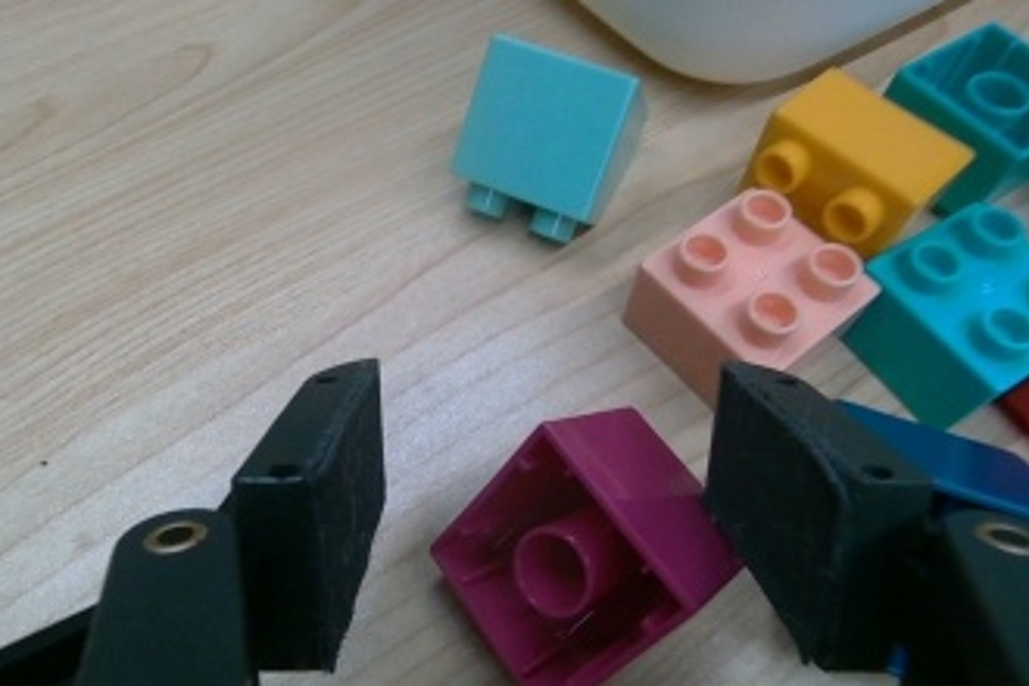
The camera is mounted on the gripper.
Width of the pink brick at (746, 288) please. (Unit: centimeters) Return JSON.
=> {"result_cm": 3.7}
